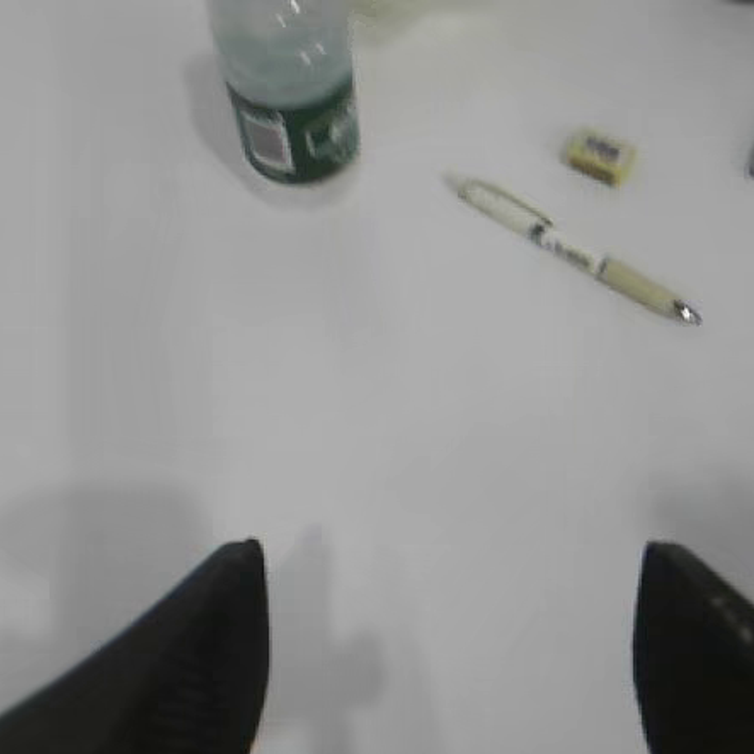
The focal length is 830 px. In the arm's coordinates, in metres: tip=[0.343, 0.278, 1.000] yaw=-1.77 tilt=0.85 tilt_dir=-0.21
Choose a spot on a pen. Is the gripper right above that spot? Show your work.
Pen: pixel (485, 196)
Going straight down, the gripper lands at: (431, 750)
Error right in the image: about 0.026 m
Error up in the image: about 0.264 m
Image right, in the arm's axes = (cos(yaw), sin(yaw)) = (cos(-1.77), sin(-1.77)) = (-0.198, -0.980)
Image up, in the arm's axes = (-sin(yaw), cos(yaw)) = (0.980, -0.198)
Move = error right * image right + error up * image up = 0.026 * (-0.198, -0.980) + 0.264 * (0.980, -0.198) = (0.254, -0.078) m
New position = tip + move = (0.343, 0.278) + (0.254, -0.078) = (0.597, 0.200) m
Length of the move = sqrt(0.254^2 + (-0.078)^2) = 0.266 m
Lined up (within 0.02 m)? 0.266 >= 0.02, so no
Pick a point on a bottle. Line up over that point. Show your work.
Bottle: pixel (285, 50)
Going straight down, the gripper lands at: (431, 750)
Error right in the image: about -0.064 m
Error up in the image: about 0.254 m
Image right, in the arm's axes = (cos(yaw), sin(yaw)) = (cos(-1.77), sin(-1.77)) = (-0.198, -0.980)
Image up, in the arm's axes = (-sin(yaw), cos(yaw)) = (0.980, -0.198)
Move = error right * image right + error up * image up = -0.064 * (-0.198, -0.980) + 0.254 * (0.980, -0.198) = (0.262, 0.012) m
New position = tip + move = (0.343, 0.278) + (0.262, 0.012) = (0.605, 0.290) m
Length of the move = sqrt(0.262^2 + 0.012^2) = 0.262 m
Lined up before the move (within 0.02 m)? 0.262 >= 0.02, so no
